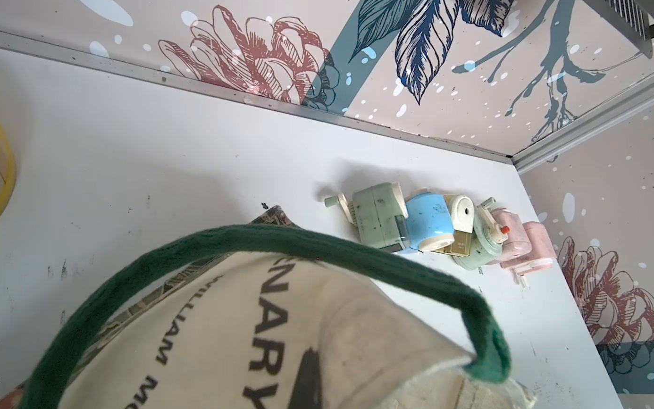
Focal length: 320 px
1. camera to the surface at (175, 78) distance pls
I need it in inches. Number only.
16.2
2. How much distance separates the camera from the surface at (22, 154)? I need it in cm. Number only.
28.6
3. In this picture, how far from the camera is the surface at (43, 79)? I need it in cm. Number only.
31.8
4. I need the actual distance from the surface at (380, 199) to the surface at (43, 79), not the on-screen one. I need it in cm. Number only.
39.6
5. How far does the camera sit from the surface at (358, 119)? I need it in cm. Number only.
59.3
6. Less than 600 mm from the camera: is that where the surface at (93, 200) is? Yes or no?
Yes
